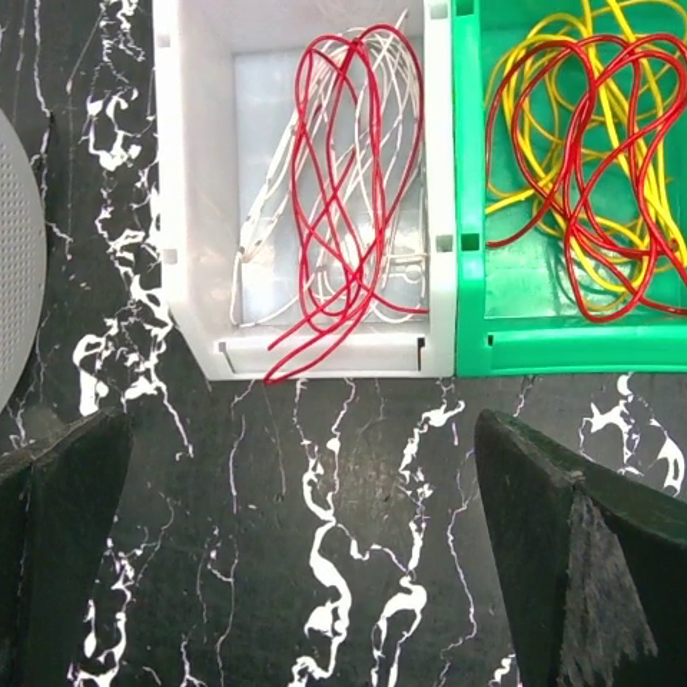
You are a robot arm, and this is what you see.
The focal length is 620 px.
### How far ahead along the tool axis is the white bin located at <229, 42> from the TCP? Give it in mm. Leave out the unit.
231

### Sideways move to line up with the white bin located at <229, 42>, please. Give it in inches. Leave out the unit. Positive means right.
-1.5

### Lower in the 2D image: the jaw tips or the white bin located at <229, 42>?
the jaw tips

